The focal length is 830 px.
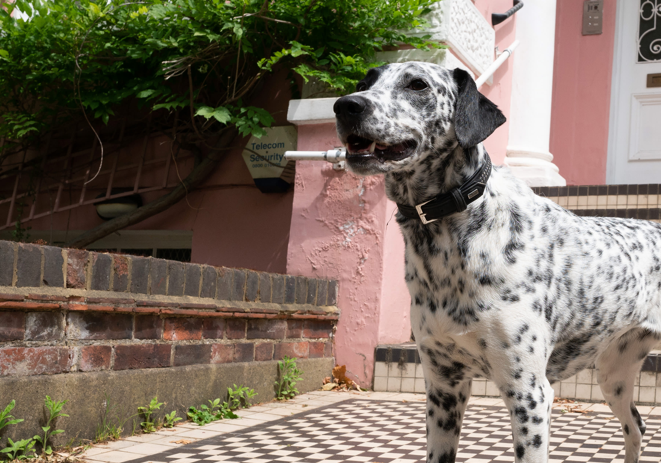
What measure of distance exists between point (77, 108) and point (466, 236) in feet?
14.5

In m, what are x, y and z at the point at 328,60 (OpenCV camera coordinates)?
(0.00, -0.97, 4.70)

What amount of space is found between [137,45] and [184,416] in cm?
251

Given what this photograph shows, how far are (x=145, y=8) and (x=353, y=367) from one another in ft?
7.86

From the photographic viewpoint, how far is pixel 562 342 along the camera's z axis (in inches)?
76.0

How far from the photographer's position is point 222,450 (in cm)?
317

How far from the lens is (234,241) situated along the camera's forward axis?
5477 mm

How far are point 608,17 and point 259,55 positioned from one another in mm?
3958

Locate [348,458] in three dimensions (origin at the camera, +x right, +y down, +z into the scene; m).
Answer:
(0.07, 0.81, 3.03)

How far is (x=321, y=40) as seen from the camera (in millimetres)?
4672

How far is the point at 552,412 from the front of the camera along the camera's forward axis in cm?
402

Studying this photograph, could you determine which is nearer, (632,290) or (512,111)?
(632,290)

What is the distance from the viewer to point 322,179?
15.4ft

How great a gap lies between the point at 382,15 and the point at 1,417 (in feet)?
9.01

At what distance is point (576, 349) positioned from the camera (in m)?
1.99

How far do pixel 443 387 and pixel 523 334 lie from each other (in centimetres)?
26

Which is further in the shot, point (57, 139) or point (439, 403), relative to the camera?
point (57, 139)

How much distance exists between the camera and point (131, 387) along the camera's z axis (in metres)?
3.32

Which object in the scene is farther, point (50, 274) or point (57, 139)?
point (57, 139)

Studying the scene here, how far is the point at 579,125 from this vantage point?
7.41 m

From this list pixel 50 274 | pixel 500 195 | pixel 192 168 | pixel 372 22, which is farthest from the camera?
pixel 192 168

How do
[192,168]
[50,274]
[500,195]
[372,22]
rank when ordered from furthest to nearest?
[192,168]
[372,22]
[50,274]
[500,195]

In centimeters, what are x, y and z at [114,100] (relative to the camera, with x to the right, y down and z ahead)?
(-131, -81, 533)
